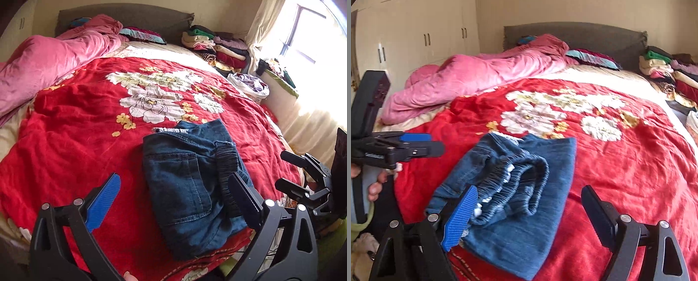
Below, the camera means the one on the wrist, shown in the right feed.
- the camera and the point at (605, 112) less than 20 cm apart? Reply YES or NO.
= NO
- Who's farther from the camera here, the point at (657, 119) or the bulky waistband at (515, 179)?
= point at (657, 119)
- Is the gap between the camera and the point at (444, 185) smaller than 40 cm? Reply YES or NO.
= YES
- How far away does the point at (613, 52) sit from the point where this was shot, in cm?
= 148.5
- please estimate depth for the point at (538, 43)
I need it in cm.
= 148.5
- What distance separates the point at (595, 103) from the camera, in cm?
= 46.0
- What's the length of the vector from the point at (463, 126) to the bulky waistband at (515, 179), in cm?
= 29.0
